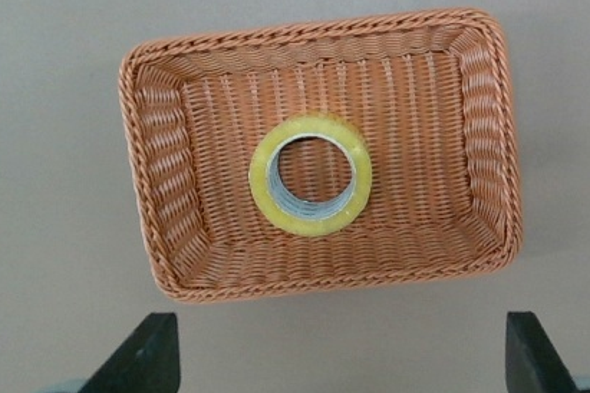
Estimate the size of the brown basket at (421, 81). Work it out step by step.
True span: about 33.6 cm
Opposite edges: (134, 175), (513, 136)
Apparent span = sqrt((513 - 134)^2 + (175 - 136)^2) = 381 px
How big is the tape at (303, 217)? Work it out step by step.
True span: about 11.1 cm
Opposite edges: (250, 185), (370, 165)
Apparent span = sqrt((370 - 250)^2 + (185 - 165)^2) = 122 px
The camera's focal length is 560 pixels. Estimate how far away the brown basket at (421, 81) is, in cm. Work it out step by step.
Distance from the camera = focal length * true span / apparent span = 560 * 33.6 / 381 = 49.4 cm
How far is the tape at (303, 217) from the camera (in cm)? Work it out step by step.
Distance from the camera = focal length * true span / apparent span = 560 * 11.1 / 122 = 51.0 cm
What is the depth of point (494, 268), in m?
0.51
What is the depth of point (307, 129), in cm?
51.9
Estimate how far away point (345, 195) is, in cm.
53.5
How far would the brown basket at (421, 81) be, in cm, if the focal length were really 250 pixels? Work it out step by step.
Distance from the camera = focal length * true span / apparent span = 250 * 33.6 / 381 = 22.0 cm
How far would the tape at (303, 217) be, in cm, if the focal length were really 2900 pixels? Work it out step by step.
Distance from the camera = focal length * true span / apparent span = 2900 * 11.1 / 122 = 263.9 cm
